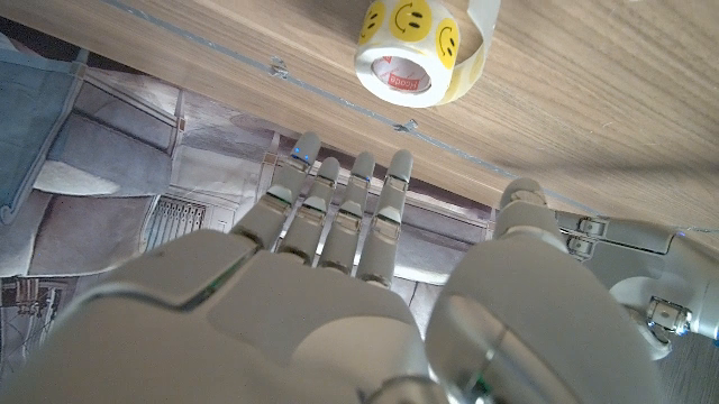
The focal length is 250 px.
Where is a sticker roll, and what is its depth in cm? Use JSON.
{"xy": [421, 51], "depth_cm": 14.0}
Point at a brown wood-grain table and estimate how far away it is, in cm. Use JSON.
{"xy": [584, 112], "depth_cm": 19.7}
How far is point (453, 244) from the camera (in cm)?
66.5
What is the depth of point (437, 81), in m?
0.162
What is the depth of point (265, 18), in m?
0.207
